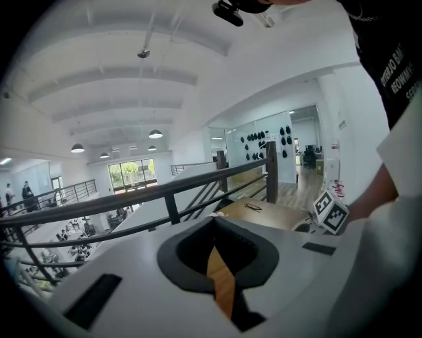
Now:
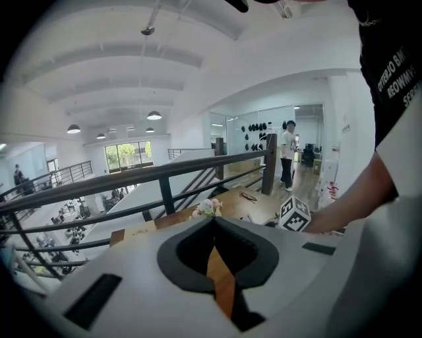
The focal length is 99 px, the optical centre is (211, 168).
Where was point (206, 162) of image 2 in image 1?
[209, 176]
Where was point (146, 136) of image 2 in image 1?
[148, 154]
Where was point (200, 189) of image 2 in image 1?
[205, 203]
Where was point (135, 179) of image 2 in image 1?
[140, 197]
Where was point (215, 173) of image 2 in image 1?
[219, 186]
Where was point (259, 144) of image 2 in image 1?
[259, 153]
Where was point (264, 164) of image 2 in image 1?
[266, 172]
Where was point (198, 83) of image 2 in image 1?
[194, 100]
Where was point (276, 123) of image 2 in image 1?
[274, 131]
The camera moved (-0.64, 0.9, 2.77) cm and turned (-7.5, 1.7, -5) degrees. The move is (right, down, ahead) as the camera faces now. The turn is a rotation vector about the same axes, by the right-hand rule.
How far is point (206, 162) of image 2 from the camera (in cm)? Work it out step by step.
Same point in image 1: (209, 176)
Lens distortion: small
Corrected for the turn = (209, 176) rotated by (7.5, -1.7, 5) degrees = (206, 163)
Parallax in y = 163 - 162 = 1 px, too small to triangulate
Depth ≈ 72.3 cm
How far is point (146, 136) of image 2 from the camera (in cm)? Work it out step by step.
Same point in image 1: (148, 154)
Lens distortion: too large to triangulate
Depth ≈ 511.1 cm
